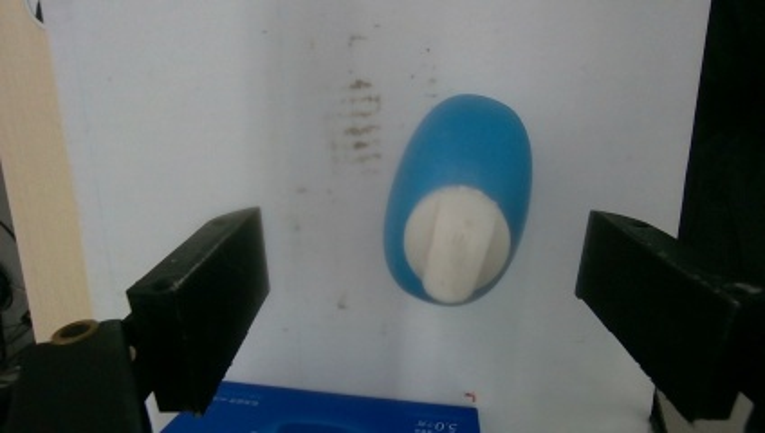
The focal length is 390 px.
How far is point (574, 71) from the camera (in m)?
0.28
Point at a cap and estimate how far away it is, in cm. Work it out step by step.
Position in the image: (457, 244)
Edge pixels: (411, 270), (500, 212)
Size in the image = √((500 - 411)² + (270 - 212)²) = 106 px
Real size ≈ 3.2 cm
Depth = focal length · real size / size in the image = 390 · 3.2 / 106 = 11.8 cm
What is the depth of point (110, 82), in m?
0.32
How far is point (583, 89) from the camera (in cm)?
27.7
